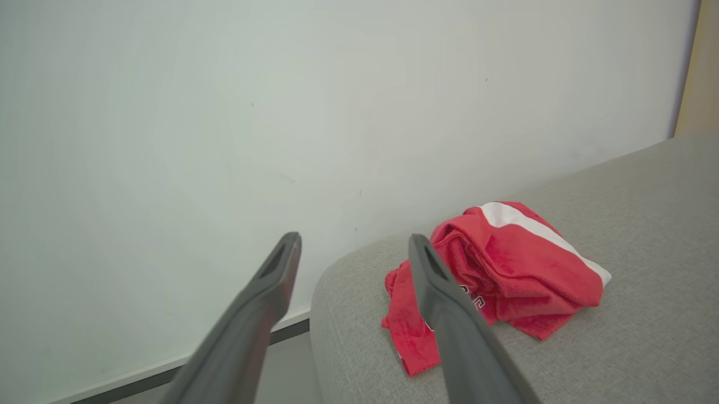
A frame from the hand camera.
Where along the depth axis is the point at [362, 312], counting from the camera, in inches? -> 12.8 inches.
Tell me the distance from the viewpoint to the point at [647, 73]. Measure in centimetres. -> 78.7 centimetres.
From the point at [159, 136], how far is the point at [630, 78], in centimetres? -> 124.3 centimetres.
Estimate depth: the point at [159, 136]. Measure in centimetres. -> 50.3 centimetres.
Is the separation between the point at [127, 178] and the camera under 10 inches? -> No.
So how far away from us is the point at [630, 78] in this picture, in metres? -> 0.773 metres.
